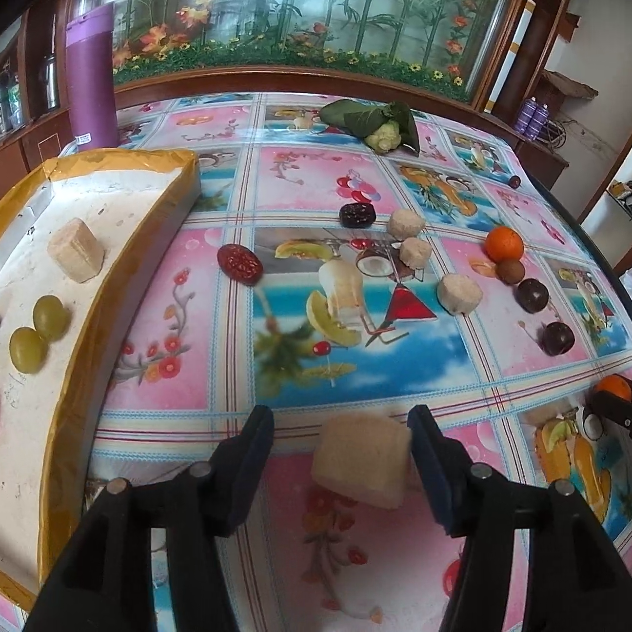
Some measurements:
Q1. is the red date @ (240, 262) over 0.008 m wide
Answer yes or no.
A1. Yes

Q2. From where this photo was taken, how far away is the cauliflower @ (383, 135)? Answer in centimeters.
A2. Around 28.9 cm

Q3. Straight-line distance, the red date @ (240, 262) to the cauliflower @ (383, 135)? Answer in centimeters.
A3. Around 25.5 cm

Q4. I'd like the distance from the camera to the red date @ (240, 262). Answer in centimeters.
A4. Around 15.5 cm

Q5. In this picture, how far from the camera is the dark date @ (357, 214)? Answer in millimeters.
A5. Around 199 mm

